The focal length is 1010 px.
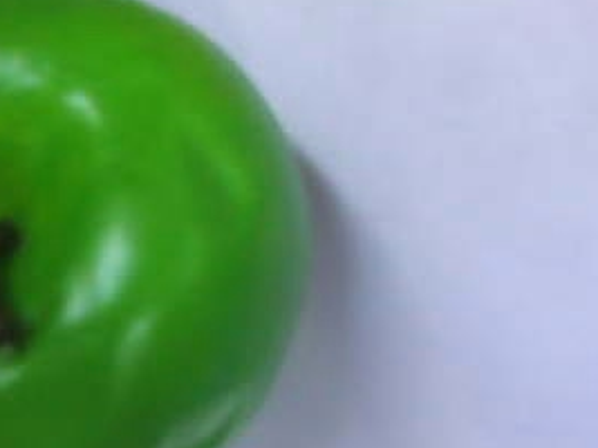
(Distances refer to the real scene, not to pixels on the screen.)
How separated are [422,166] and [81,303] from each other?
0.285ft

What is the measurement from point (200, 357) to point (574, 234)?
8.8 centimetres

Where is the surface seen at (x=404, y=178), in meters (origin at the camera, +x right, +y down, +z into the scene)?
(0.019, -0.009, 0.190)

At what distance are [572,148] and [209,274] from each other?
0.09m

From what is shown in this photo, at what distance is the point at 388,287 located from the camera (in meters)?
0.19

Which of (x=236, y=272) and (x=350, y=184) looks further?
(x=350, y=184)

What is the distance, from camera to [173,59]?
132mm

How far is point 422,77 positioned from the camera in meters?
0.19

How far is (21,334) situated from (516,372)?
97 mm

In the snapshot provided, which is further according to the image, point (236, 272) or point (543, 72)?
point (543, 72)

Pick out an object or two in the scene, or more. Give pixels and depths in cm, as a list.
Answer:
- apple (30,247): 12.2 cm

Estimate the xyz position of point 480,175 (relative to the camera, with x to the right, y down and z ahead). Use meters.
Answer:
(0.033, -0.009, 0.190)

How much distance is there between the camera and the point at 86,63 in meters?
0.13

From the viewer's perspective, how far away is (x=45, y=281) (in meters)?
0.12

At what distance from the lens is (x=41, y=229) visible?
122 mm

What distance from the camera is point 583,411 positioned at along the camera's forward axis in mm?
186

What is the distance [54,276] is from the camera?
0.12m
